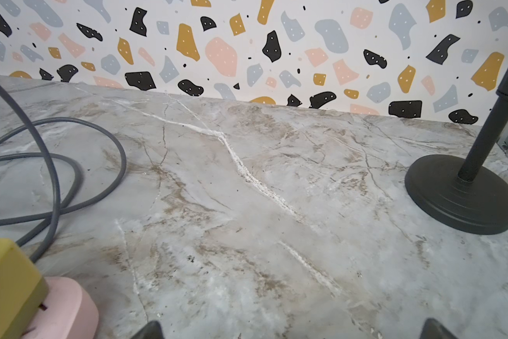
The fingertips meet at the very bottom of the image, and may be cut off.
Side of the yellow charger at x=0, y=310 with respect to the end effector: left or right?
left

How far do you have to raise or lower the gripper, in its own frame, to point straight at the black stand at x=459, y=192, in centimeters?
down by 4.2 cm

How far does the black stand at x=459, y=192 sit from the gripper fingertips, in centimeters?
25.6 cm

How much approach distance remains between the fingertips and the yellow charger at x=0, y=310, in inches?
1.1 in

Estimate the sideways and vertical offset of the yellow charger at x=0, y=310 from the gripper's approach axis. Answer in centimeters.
left by 15.1 cm, then down by 2.5 cm

